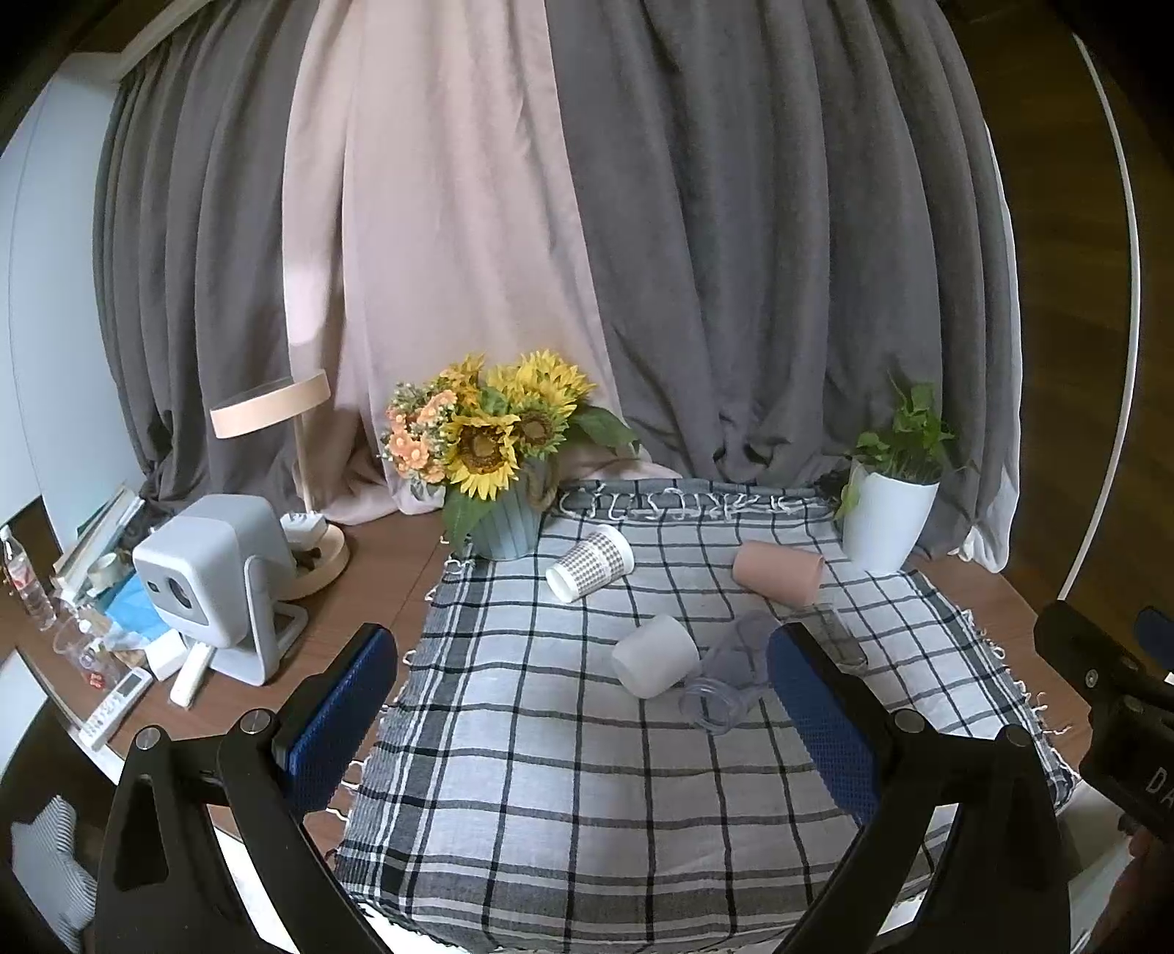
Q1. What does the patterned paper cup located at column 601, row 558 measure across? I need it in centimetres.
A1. 6.0cm

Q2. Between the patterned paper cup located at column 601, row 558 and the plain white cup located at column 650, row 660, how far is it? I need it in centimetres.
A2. 17.2cm

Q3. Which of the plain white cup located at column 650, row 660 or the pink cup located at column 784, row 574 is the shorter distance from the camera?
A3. the plain white cup

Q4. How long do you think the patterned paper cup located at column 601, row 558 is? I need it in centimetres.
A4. 10.8cm

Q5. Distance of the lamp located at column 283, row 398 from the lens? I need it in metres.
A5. 0.440m

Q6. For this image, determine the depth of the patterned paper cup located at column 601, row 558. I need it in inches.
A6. 21.1in

